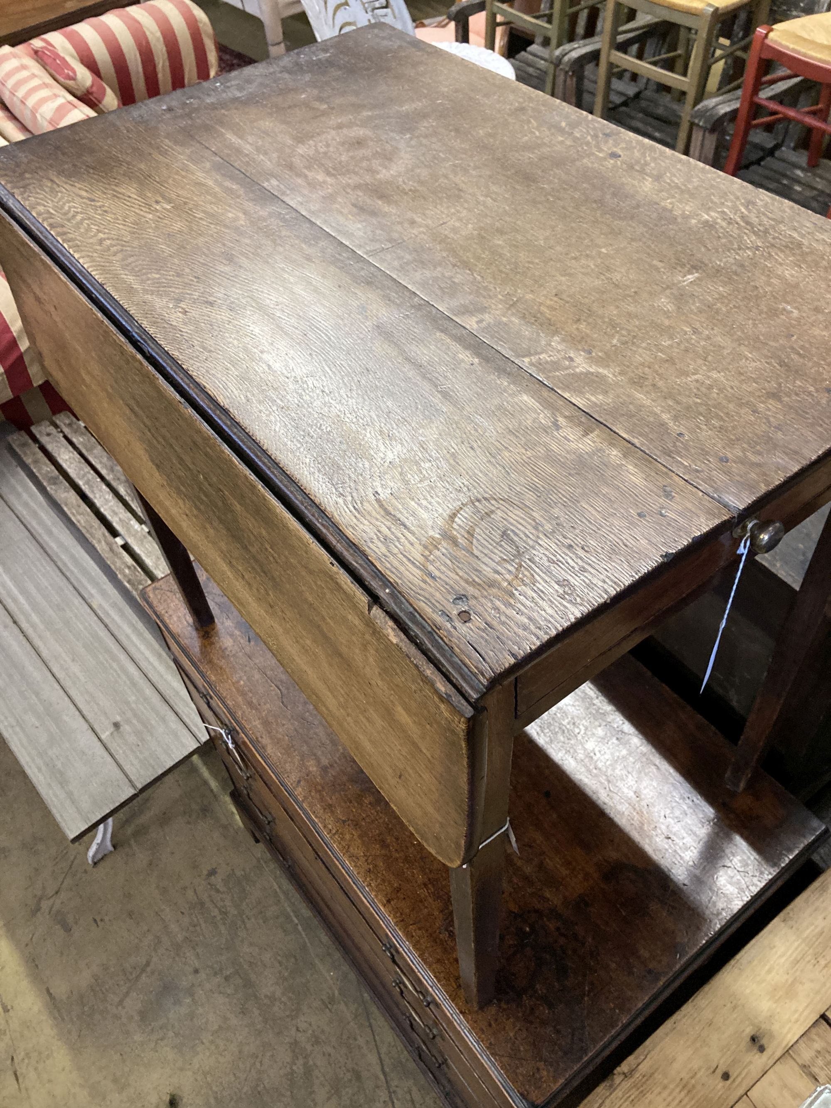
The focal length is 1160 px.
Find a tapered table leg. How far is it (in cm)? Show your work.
Position in the image: (488, 856)
Edges: (472, 1003), (503, 686)
Size in the image = sqrt((503 - 472)^2 + (1003 - 686)^2) = 319 px
Actual size: about 51.0 cm
Distance from the camera = focal length * actual size / size in the image = 1160 * 51.0 / 319 = 185.5 cm
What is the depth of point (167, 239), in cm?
210.6
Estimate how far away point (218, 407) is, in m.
1.857
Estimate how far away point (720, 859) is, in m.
2.373
